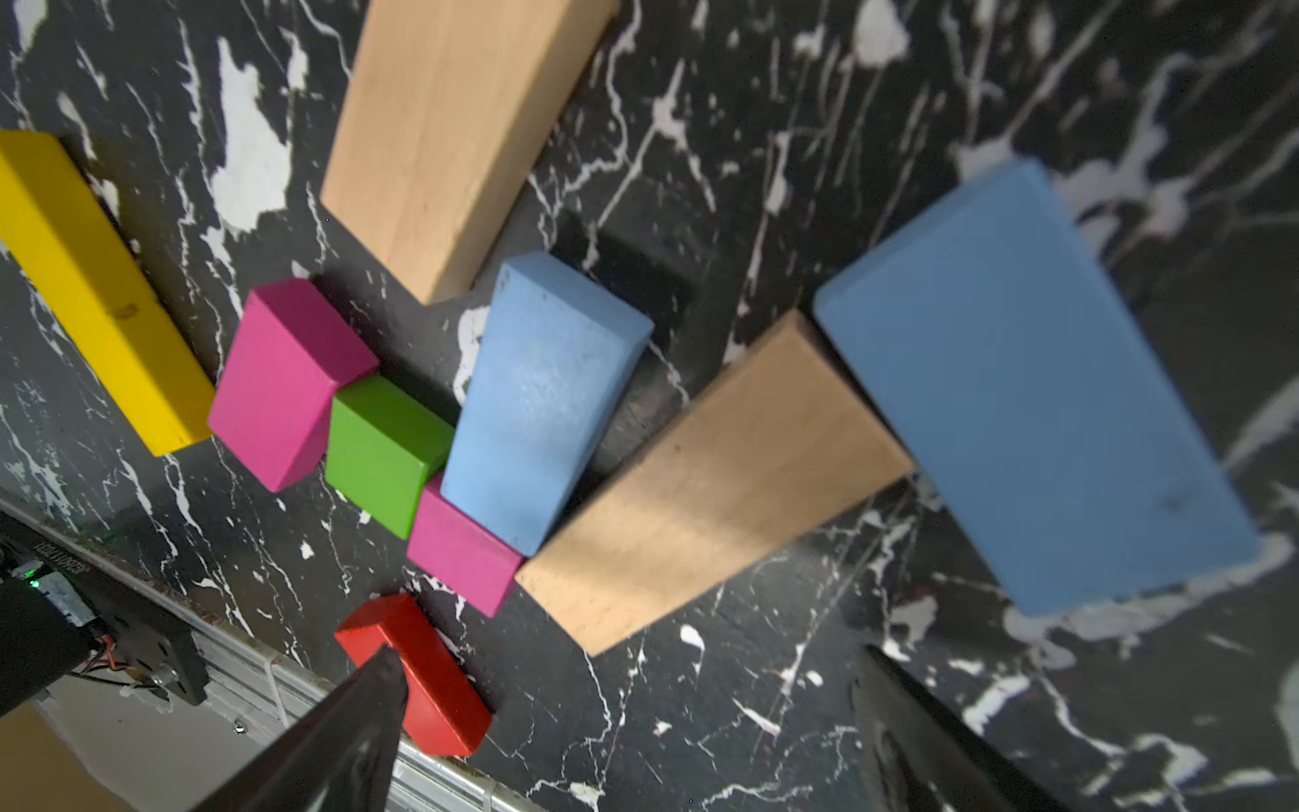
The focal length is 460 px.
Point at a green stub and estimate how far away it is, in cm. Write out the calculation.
Position in the image: (390, 441)
Edge pixels: (331, 413), (427, 483)
Span in the image = sqrt((427 - 331)^2 + (483 - 413)^2) = 119 px
Actual span ≈ 3.0 cm
Depth = focal length * actual span / span in the image = 460 * 3.0 / 119 = 11.6 cm
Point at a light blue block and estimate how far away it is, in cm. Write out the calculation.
Position in the image: (981, 325)
Edge pixels: (915, 220), (1142, 590)
Span in the image = sqrt((1142 - 915)^2 + (590 - 220)^2) = 434 px
Actual span ≈ 6.2 cm
Depth = focal length * actual span / span in the image = 460 * 6.2 / 434 = 6.6 cm
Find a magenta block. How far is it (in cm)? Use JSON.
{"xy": [300, 353], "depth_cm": 11.3}
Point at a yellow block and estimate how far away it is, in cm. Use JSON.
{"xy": [155, 396], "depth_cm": 14.4}
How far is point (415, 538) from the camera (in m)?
0.124
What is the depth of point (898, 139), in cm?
6.8
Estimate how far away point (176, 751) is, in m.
0.376
